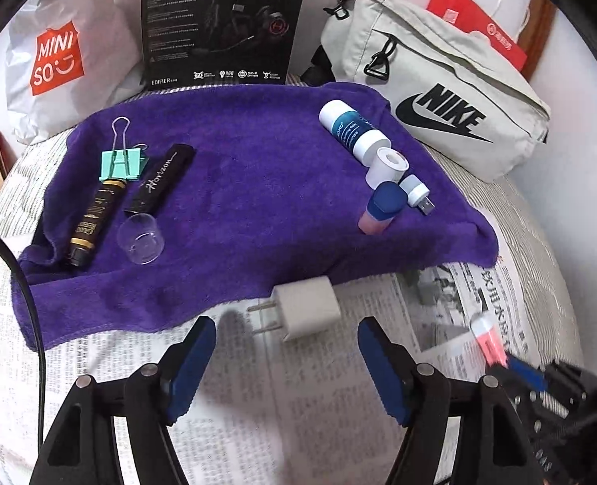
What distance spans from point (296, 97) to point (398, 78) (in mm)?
133

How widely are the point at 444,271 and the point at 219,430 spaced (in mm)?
197

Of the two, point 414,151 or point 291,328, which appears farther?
point 414,151

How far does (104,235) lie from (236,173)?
0.367 feet

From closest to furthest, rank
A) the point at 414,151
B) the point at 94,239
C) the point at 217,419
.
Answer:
the point at 217,419
the point at 94,239
the point at 414,151

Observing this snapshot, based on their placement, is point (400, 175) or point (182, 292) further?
point (400, 175)

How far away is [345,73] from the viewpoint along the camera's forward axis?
27.5cm

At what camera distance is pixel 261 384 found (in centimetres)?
11.3

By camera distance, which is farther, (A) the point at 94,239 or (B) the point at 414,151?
(B) the point at 414,151

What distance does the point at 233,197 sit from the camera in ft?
0.56

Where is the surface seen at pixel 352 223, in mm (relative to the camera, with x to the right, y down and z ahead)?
(40, -14, 178)

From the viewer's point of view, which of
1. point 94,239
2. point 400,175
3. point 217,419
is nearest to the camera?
point 217,419

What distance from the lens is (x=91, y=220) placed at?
0.417ft

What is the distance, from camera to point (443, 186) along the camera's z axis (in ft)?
0.63

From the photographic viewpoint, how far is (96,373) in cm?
9.1

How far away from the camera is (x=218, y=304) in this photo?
13.2 centimetres

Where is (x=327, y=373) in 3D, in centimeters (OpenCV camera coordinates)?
(1.7, 7.2, 12.2)

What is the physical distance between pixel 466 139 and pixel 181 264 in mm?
356

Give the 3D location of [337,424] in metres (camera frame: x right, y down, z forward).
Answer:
(0.023, 0.098, 0.105)

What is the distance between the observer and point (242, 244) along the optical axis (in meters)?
0.15

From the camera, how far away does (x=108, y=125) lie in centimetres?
17.3

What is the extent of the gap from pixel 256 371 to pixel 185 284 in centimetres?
5.9

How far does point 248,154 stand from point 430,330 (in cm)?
20.0
